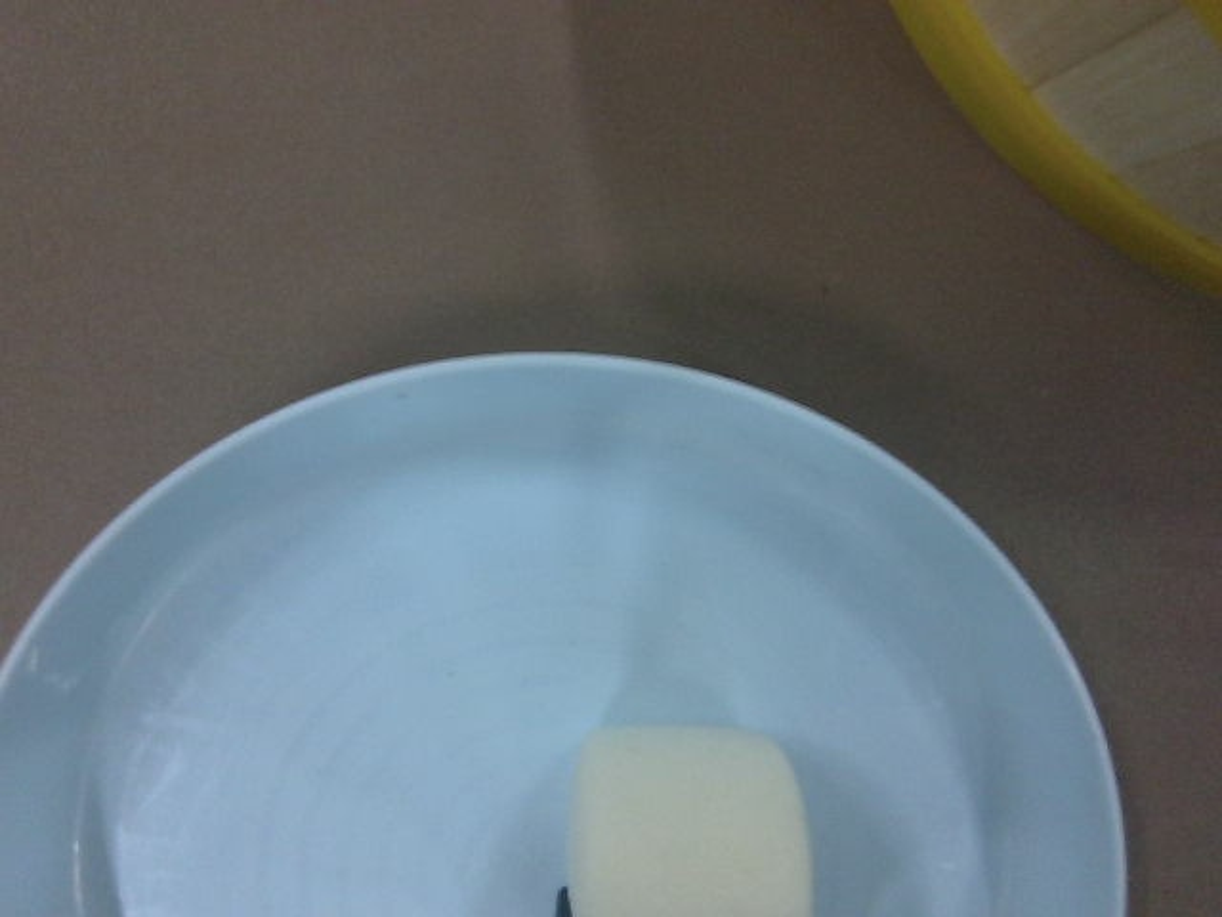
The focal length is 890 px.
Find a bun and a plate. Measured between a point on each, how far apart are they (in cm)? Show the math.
Bun: pixel (692, 822), depth ~ 12.9 cm
Plate: pixel (382, 574), depth ~ 14.7 cm
Difference in the image plane ~ 6.0 cm
Depth difference = 14.7 - 12.9 = 1.8 cm
Straight-line distance = sqrt(difference in the image plane**2 + depth difference**2) = sqrt(6.0**2 + 1.8**2) = 6.3 cm
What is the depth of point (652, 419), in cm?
13.7
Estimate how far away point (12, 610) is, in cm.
14.9
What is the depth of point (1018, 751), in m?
0.15
